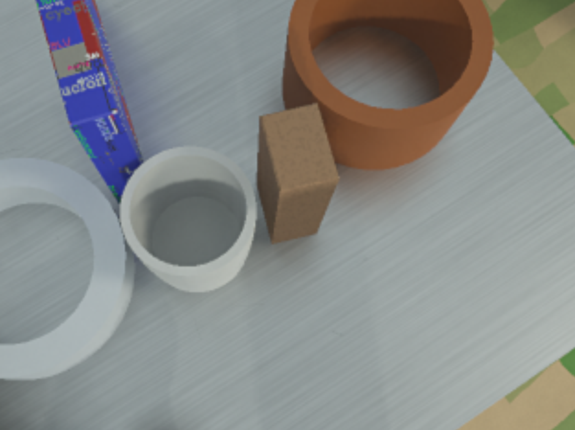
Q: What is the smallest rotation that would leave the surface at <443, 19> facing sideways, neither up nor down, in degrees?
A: 0
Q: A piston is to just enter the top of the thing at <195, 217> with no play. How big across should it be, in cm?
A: 5
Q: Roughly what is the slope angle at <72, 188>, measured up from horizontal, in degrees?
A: 1
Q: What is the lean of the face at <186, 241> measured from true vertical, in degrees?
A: 90
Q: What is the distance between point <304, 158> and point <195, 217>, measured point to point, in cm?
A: 9
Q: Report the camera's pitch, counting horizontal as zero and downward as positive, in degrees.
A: 72
